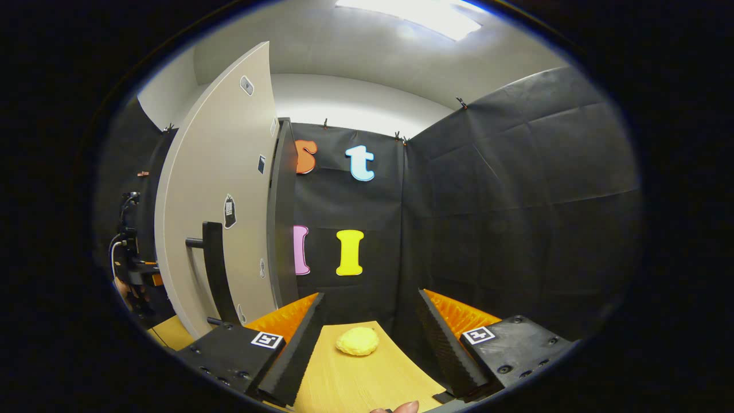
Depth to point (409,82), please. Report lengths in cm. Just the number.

142.2

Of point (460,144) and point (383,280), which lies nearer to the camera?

point (460,144)

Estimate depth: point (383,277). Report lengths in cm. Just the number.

102.6

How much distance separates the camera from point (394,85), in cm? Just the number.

148.4

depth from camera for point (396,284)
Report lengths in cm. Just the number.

104.8

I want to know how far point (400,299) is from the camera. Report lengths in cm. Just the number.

99.9

